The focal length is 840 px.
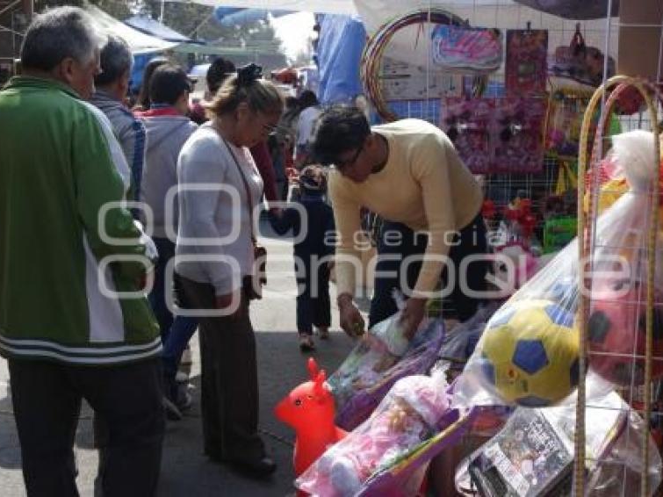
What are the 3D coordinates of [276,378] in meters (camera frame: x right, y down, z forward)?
(-0.33, 0.78, 5.05)

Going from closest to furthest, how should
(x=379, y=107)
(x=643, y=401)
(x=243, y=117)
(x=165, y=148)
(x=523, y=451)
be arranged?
(x=643, y=401), (x=523, y=451), (x=243, y=117), (x=165, y=148), (x=379, y=107)

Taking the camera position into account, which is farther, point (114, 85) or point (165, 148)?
point (165, 148)

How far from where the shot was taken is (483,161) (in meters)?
4.74

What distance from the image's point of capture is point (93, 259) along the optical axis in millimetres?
2495

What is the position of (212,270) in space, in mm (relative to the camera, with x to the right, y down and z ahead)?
(-486, 88, 3448)

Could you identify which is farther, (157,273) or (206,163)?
(157,273)

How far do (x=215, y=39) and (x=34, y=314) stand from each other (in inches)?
2881

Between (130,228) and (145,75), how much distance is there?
261 centimetres

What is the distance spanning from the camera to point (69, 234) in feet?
8.05

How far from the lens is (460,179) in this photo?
3661mm

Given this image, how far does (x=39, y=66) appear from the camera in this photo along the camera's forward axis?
8.14 feet

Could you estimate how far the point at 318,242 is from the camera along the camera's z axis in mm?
5737

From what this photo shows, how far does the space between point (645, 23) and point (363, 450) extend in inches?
68.9

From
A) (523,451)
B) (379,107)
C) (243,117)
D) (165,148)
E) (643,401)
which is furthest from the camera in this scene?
(379,107)

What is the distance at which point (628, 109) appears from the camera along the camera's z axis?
3.02m

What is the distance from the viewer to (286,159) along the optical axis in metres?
12.3

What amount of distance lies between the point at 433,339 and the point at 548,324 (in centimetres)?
140

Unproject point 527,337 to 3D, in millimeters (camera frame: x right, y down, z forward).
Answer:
(551, 251, 2368)

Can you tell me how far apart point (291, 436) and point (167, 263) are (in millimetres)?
1097

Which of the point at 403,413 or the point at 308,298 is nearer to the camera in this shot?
the point at 403,413

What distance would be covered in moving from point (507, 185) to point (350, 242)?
1.58 m

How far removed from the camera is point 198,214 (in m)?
3.36
